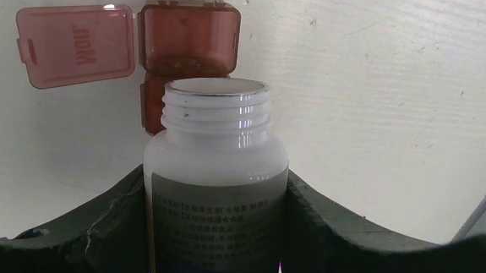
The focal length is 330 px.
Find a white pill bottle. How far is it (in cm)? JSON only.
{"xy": [216, 167], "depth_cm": 9.6}
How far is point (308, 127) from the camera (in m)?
0.18
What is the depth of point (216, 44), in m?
0.13
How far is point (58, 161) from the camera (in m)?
0.17
